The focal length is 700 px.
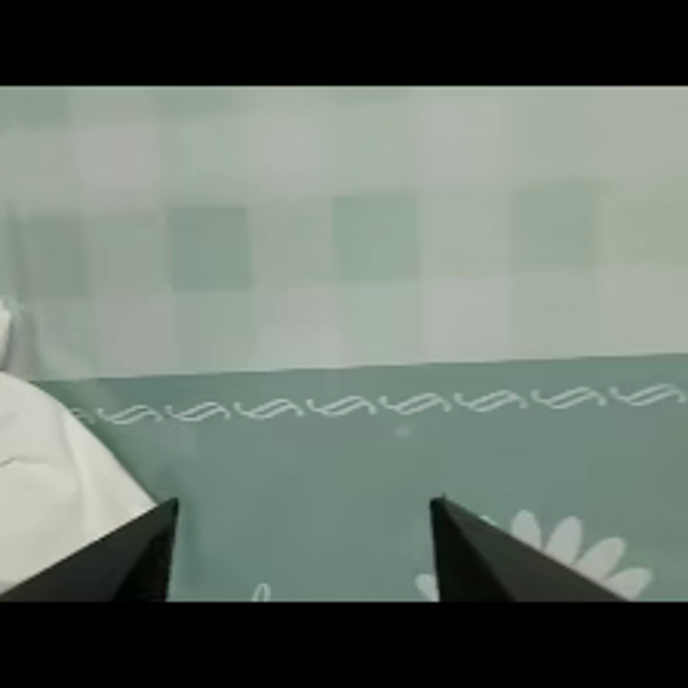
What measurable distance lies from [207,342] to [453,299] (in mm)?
120

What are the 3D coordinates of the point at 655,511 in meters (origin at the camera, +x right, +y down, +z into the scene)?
(0.169, 0.061, 0.334)

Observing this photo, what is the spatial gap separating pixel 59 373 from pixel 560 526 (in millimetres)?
256

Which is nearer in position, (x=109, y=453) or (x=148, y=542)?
(x=148, y=542)

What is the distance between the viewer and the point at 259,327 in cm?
34.2

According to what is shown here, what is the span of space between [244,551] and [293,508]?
0.03 metres

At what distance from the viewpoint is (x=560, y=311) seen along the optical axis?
1.082ft

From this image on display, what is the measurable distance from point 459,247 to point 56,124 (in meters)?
0.20

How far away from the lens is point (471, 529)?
0.17m

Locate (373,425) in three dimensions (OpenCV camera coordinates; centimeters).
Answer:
(3.6, 2.1, 34.2)

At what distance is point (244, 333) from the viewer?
1.125 ft

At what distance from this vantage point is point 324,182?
1.089ft

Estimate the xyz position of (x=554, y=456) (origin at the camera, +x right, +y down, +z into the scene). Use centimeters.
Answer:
(12.2, 3.5, 33.6)

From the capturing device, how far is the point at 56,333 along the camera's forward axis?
350 mm

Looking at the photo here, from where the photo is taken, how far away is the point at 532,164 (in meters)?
0.32

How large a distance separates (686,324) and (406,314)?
0.13 metres

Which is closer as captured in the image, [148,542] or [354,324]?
[148,542]

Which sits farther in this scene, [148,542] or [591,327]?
[591,327]

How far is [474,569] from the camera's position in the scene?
16.3cm

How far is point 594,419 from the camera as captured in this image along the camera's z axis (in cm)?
33.3

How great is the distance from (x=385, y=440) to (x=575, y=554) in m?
0.11
